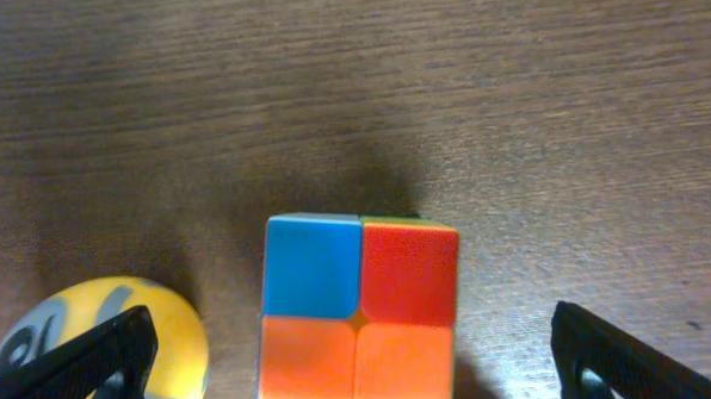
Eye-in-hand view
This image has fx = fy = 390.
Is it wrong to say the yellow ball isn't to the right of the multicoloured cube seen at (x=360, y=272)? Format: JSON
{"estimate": "no"}
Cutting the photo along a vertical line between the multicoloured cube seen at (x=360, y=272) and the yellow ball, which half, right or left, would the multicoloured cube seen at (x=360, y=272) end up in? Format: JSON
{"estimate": "right"}
